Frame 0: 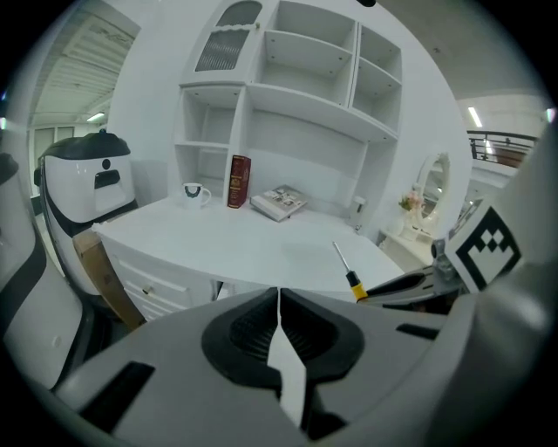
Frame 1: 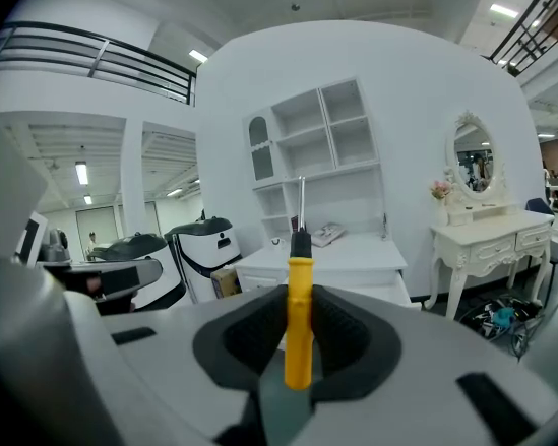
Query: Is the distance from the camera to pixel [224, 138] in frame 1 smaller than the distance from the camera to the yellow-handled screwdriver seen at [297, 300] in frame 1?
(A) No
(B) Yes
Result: (A)
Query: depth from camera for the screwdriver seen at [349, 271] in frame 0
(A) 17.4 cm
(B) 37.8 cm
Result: (A)
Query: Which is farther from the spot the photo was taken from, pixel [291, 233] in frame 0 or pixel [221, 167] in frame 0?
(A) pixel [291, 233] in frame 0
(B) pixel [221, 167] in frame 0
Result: (B)
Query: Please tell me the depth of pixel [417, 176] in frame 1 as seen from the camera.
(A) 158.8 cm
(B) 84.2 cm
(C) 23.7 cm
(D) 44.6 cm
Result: (B)
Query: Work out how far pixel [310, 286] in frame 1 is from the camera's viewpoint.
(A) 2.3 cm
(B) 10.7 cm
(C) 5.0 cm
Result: (B)
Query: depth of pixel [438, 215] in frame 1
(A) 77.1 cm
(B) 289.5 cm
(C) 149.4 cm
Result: (A)
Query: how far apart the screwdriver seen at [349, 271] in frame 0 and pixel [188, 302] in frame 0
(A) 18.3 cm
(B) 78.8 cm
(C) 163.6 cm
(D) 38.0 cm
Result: (D)
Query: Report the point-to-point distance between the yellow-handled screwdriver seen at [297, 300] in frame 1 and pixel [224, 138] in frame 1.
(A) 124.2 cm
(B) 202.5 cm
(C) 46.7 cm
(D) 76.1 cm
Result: (B)
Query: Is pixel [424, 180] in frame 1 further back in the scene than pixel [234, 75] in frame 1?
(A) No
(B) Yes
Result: (A)
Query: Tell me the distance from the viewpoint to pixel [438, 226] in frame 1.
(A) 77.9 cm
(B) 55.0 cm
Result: (A)
